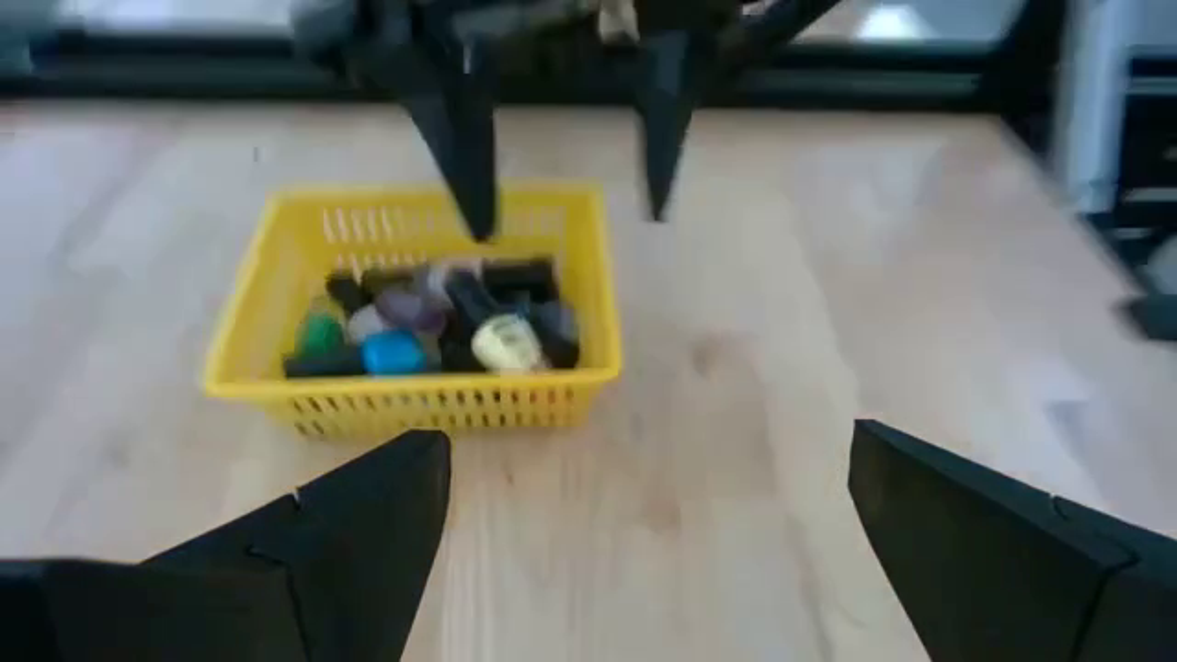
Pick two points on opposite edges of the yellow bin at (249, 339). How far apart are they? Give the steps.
True span ≈ 14.8 cm
Opposite edges: (225, 315), (615, 305)
Apparent span = √((615 - 225)² + (315 - 305)²) = 390 px
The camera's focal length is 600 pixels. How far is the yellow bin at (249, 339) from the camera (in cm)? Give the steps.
Distance = focal length × true span / apparent span = 600 × 14.8 / 390 = 22.8 cm
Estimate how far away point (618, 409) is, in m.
0.271
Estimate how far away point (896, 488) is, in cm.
9.1
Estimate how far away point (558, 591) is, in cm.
22.2
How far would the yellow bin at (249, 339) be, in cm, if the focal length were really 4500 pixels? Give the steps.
Distance = focal length × true span / apparent span = 4500 × 14.8 / 390 = 170.8 cm
